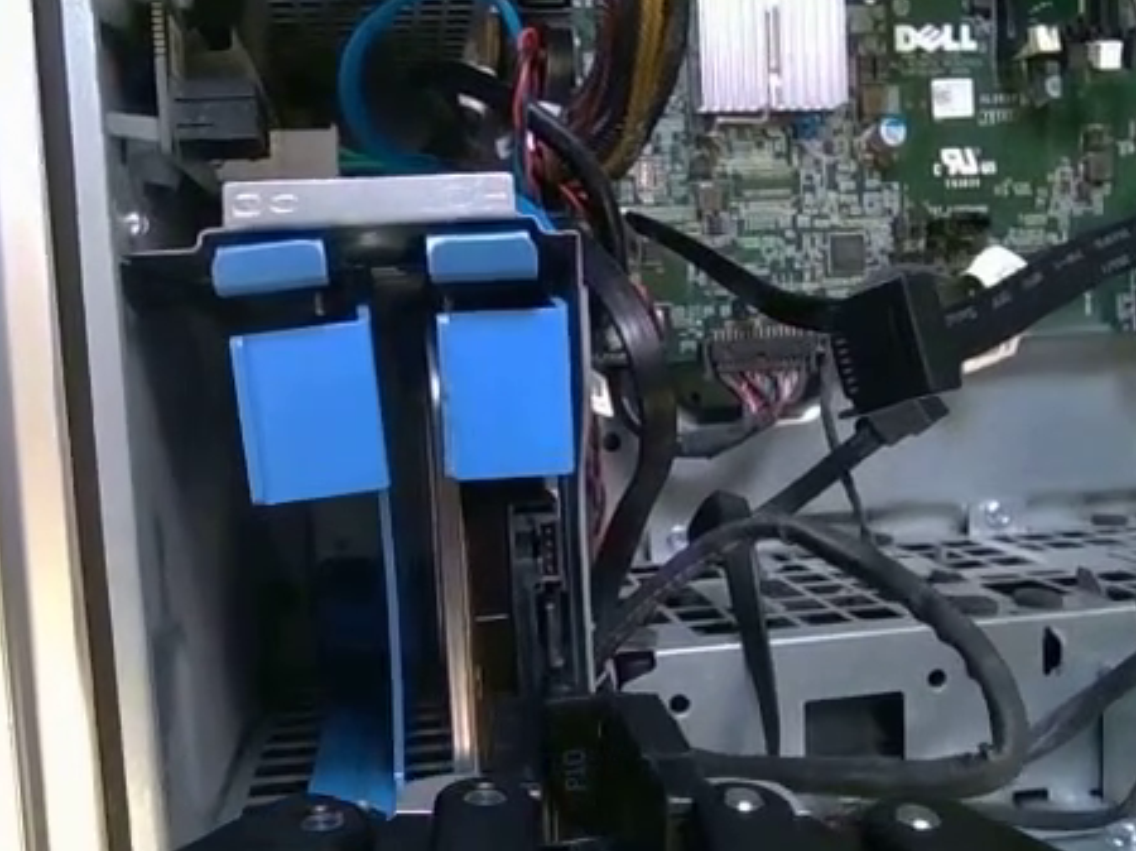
**Question:** how wide the connector seen at (892, 342) is? Tell me briefly.
**Answer:** Close to 0.014 m.

**Question:** How much distance separates the camera from the connector seen at (892, 342)? Tell me briefly.
**Answer:** About 0.115 m from the camera.

